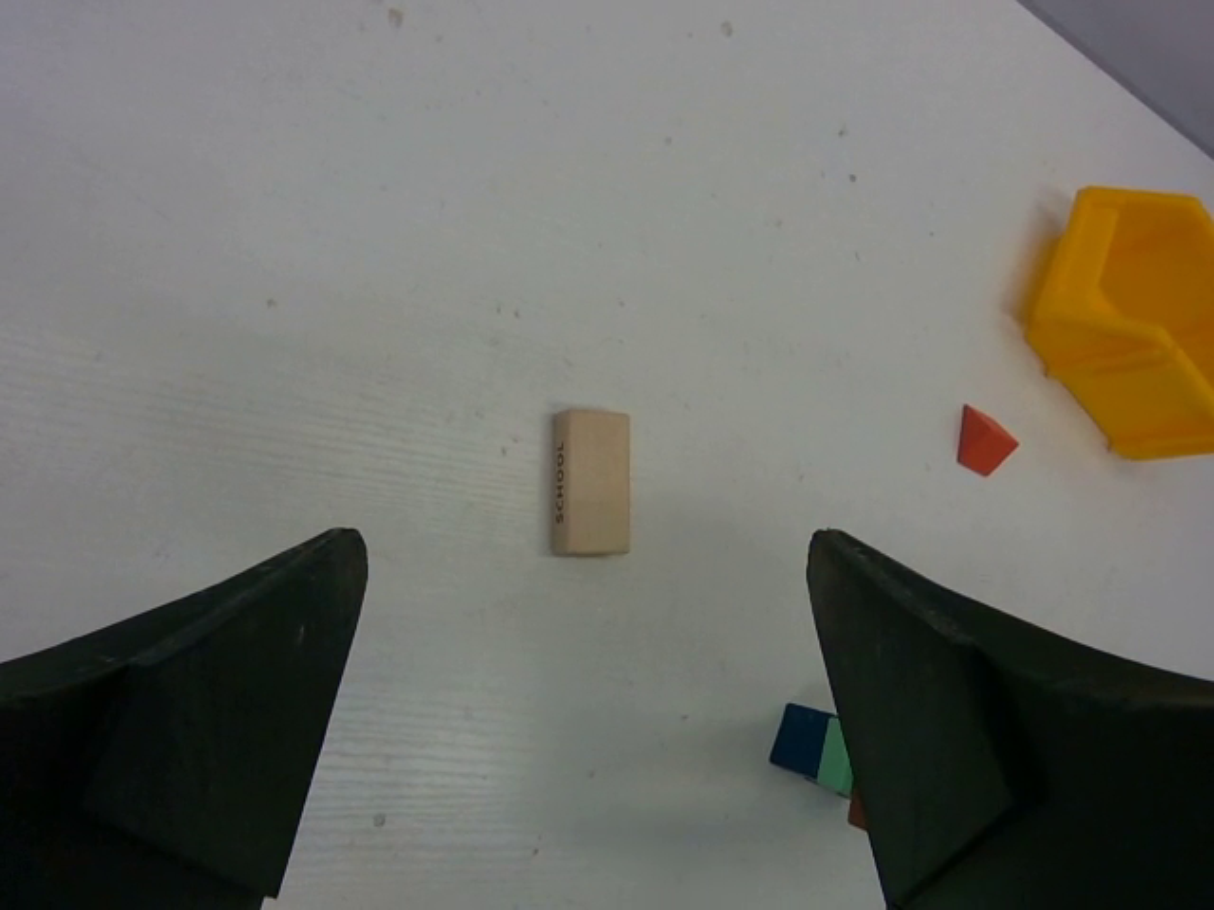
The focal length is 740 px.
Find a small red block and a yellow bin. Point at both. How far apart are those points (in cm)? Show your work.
Small red block: pixel (989, 444), depth ~ 44.7 cm
Yellow bin: pixel (1120, 321), depth ~ 44.6 cm
Gap across the image ~ 11.0 cm
Depth gap = 44.7 - 44.6 = 0.1 cm
Straight-line distance = sqrt(gap across the image**2 + depth gap**2) = sqrt(11.0**2 + 0.1**2) = 11.0 cm
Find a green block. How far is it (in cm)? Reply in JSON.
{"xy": [824, 778], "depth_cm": 32.8}
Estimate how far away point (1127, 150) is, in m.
0.602
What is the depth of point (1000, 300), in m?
0.488
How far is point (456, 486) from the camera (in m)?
0.290
